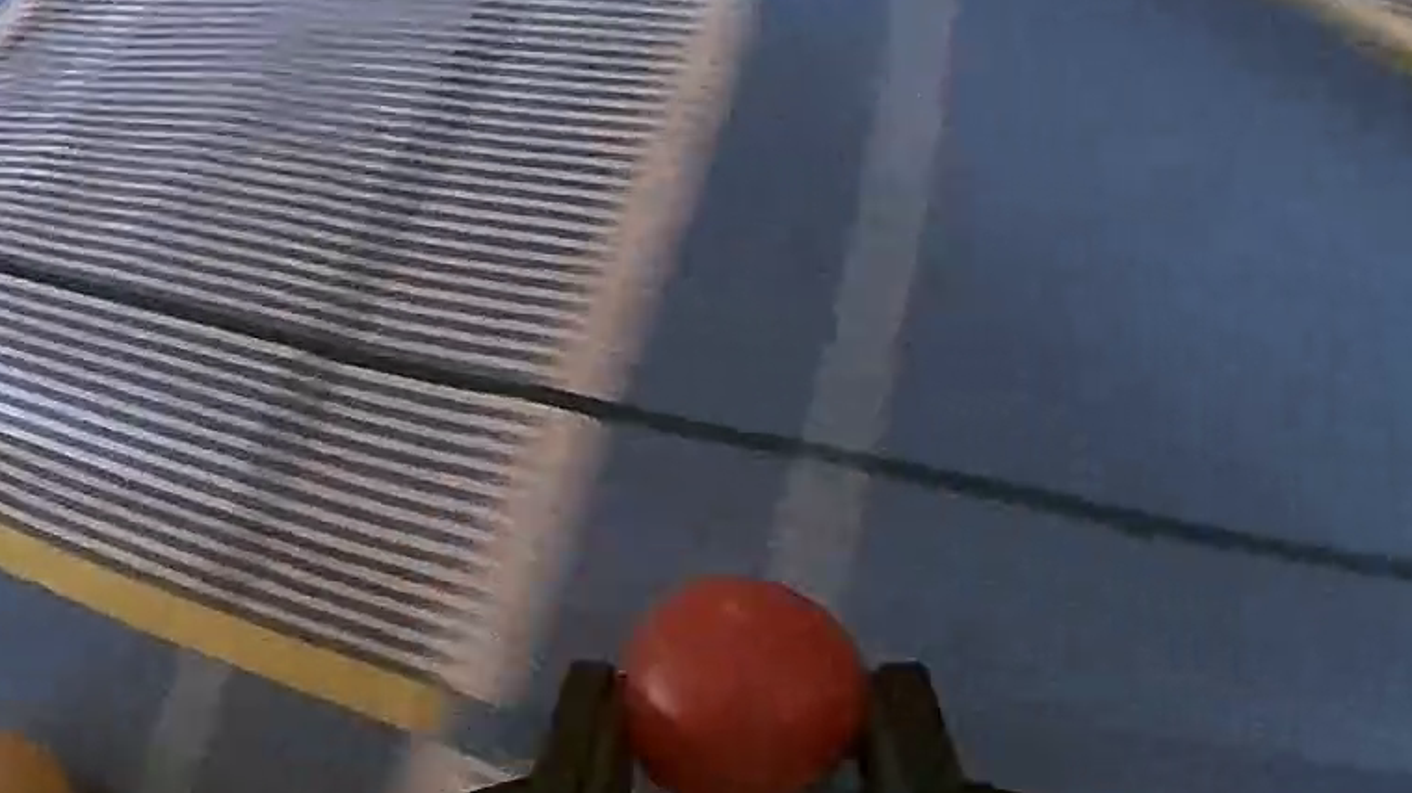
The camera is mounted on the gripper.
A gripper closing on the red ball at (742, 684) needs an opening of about 2.4 centimeters.
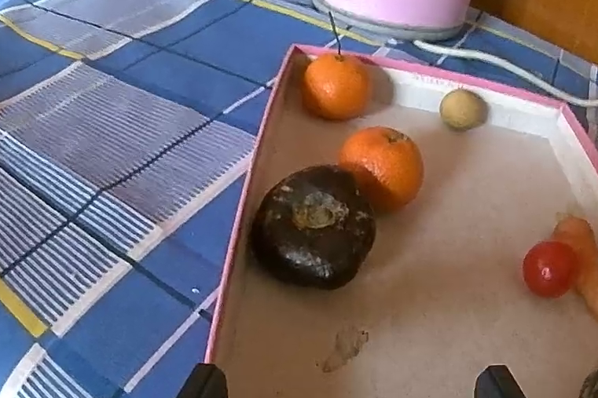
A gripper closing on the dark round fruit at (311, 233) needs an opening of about 4.5 centimeters.
